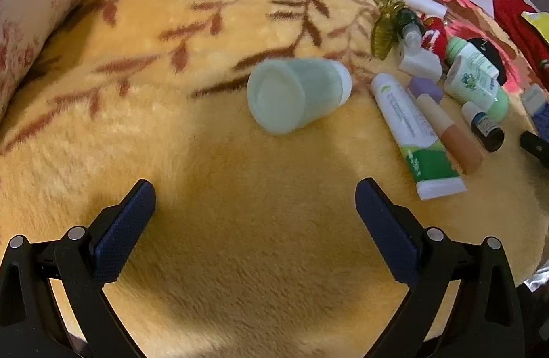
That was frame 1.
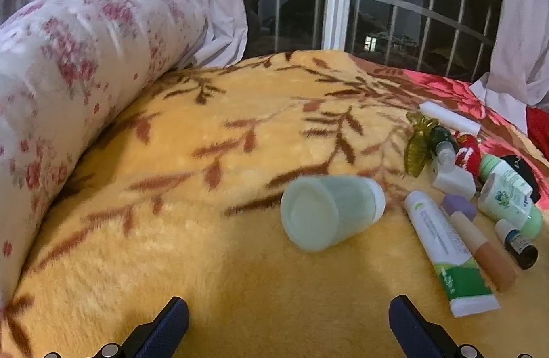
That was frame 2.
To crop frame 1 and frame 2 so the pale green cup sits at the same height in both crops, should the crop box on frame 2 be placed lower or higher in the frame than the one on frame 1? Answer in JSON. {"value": "lower"}
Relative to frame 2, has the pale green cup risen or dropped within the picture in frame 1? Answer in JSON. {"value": "risen"}
